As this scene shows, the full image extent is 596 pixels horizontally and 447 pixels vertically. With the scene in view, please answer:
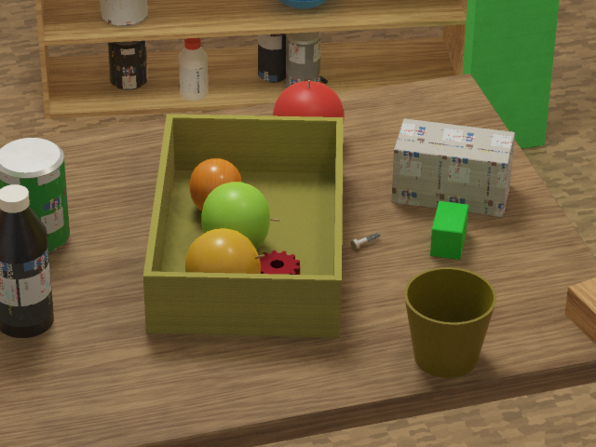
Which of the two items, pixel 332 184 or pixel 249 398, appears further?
pixel 332 184

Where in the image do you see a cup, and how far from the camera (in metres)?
(448,304), 1.969 metres

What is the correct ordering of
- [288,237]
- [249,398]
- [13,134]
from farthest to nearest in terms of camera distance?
[13,134] > [288,237] > [249,398]

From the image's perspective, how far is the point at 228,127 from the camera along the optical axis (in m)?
2.188

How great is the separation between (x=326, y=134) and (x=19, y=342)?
0.443 meters

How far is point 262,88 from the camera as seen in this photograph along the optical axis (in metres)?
3.712

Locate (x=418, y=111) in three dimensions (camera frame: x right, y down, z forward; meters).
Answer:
(0.146, -0.136, 2.336)

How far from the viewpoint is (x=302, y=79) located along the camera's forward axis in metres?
3.662

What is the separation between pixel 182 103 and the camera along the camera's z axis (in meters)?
3.664

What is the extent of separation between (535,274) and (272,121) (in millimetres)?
347

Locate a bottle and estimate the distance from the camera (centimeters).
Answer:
[23,267], 193.0 centimeters

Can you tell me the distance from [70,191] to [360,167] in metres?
0.336

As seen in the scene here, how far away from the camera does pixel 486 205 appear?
2.155 metres

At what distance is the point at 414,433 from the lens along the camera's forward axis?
2.939 m

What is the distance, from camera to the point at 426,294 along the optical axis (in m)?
1.957

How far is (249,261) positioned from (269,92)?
174.0 centimetres

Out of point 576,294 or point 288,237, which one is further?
point 288,237

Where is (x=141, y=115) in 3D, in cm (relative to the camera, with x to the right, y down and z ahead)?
(-29.6, -20.3, 364.6)

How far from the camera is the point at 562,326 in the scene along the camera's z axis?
2006 mm
